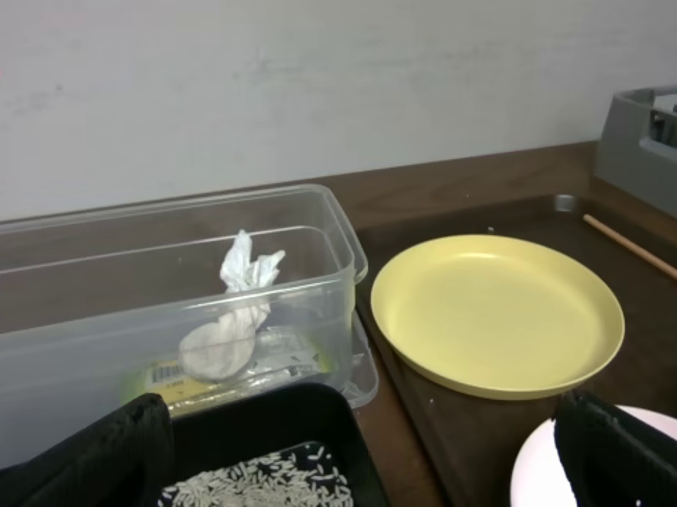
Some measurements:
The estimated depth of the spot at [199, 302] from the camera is 23.2cm.
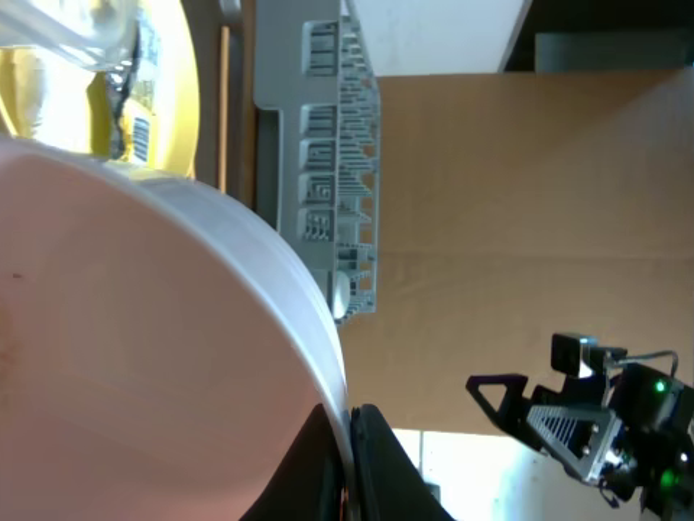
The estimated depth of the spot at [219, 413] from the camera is 12.3cm.
